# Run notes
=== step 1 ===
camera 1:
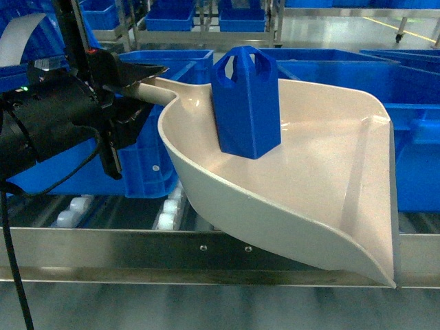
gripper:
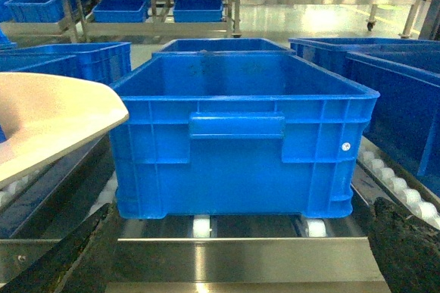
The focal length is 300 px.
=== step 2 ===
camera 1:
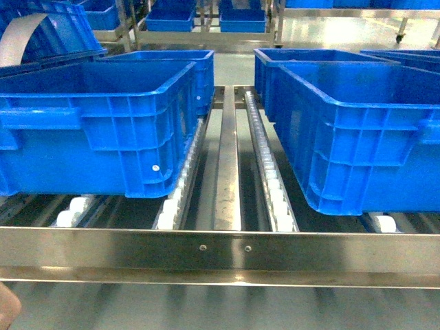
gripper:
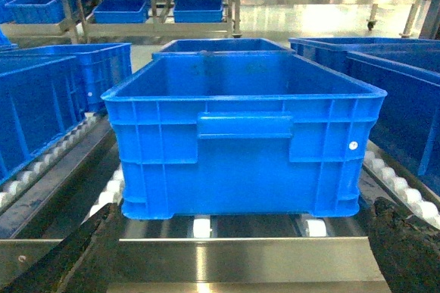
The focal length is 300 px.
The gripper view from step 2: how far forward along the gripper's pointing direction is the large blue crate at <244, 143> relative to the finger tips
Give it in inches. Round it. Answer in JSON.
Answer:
{"result_in": 9}
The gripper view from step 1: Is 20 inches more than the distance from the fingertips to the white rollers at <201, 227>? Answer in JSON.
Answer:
{"result": true}
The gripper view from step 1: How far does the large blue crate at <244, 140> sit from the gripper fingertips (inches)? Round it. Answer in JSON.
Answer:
{"result_in": 10}
